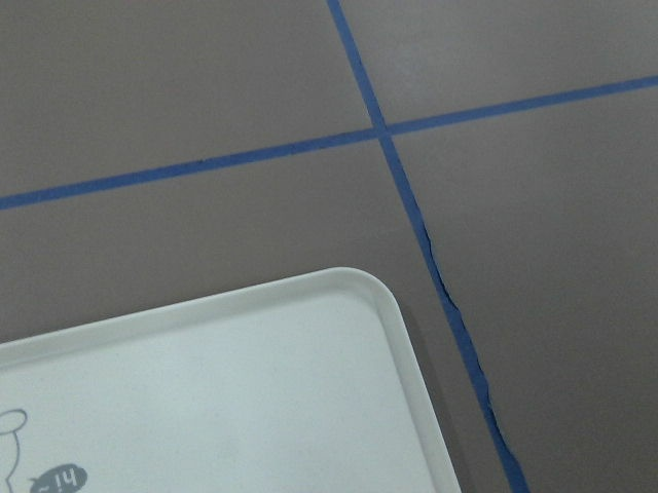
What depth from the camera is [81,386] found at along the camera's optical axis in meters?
0.271

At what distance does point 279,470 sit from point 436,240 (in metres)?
0.174

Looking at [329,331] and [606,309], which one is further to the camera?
[606,309]

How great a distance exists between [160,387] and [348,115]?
22.8cm

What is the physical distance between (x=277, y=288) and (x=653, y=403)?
0.797ft

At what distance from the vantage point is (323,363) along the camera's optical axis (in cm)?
28.6

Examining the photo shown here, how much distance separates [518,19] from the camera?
0.412 metres

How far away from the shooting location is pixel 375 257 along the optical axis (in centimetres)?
31.7

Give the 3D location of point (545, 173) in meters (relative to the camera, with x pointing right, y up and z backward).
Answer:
(0.159, 0.056, -0.352)

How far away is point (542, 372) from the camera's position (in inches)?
11.63

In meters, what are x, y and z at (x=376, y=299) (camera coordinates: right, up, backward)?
(0.030, -0.032, -0.302)

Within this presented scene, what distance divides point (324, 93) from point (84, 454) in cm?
28.5

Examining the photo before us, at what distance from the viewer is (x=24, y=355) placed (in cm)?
27.3

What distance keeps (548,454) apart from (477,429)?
0.043m

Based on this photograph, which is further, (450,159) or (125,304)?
(450,159)

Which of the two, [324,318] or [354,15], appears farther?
[354,15]

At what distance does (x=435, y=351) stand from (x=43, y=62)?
353 mm

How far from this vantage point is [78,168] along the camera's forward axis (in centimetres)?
32.7

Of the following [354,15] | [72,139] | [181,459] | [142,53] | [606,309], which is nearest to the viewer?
[181,459]

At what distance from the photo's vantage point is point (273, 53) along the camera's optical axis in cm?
37.7

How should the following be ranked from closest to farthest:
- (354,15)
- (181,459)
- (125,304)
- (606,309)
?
(181,459), (125,304), (606,309), (354,15)

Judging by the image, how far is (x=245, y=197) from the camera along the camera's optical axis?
0.327m

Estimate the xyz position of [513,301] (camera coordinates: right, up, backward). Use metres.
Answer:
(0.120, -0.034, -0.312)
